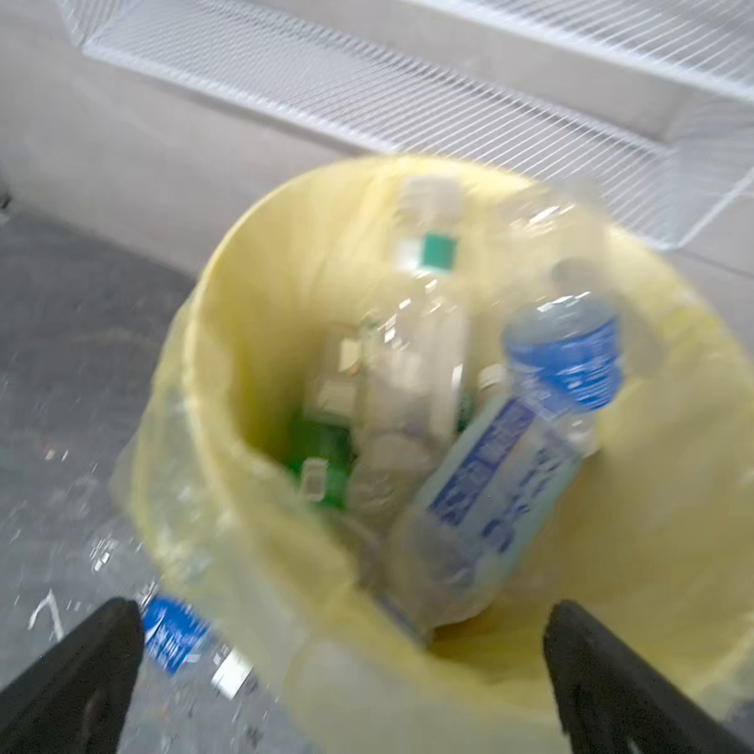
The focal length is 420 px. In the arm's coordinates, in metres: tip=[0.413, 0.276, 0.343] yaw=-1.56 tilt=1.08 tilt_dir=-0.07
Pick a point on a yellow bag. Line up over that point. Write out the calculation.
Yellow bag: pixel (699, 538)
Going straight down, the gripper lands at: (325, 632)
Gap right in the image ≈ 0.174 m
Gap up in the image ≈ 0.039 m
Image right, in the arm's axes = (cos(yaw), sin(yaw)) = (cos(-1.56), sin(-1.56)) = (0.011, -1.000)
Image up, in the arm's axes = (-sin(yaw), cos(yaw)) = (1.000, 0.011)
Move = gap right * image right + gap up * image up = 0.174 * (0.011, -1.000) + 0.039 * (1.000, 0.011) = (0.041, -0.174) m
New position = tip + move = (0.413, 0.276) + (0.041, -0.174) = (0.454, 0.102) m
Distance to move = sqrt(0.041^2 + (-0.174)^2) = 0.179 m
Lined up already (within 0.02 m)? 0.179 >= 0.02, so no
